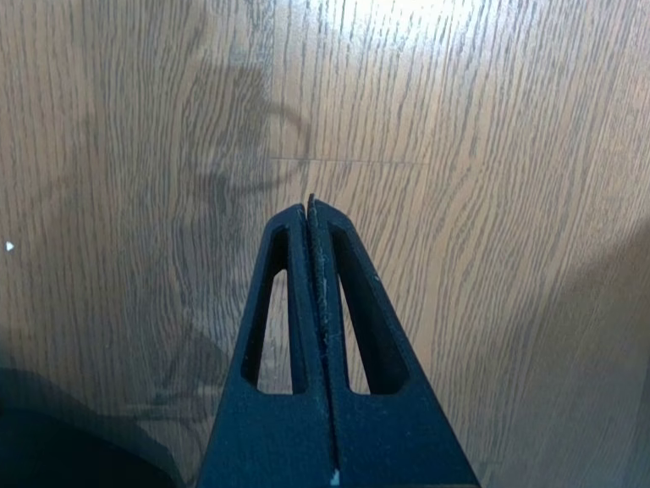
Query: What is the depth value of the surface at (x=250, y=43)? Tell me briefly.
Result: 15.5 in.
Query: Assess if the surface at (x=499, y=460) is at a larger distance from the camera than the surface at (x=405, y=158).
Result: yep
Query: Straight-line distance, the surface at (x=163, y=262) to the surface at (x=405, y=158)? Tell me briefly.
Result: Roughly 8.6 in in a straight line.
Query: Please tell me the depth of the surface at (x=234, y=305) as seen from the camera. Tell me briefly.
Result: Somewhere near 18.9 in.
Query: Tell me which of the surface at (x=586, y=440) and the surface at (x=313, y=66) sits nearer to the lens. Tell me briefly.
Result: The surface at (x=313, y=66), by the look of it.
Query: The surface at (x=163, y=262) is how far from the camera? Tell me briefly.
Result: Maybe 18.0 in.
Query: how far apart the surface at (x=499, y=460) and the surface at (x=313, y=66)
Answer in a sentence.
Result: I'd say 17.2 in.
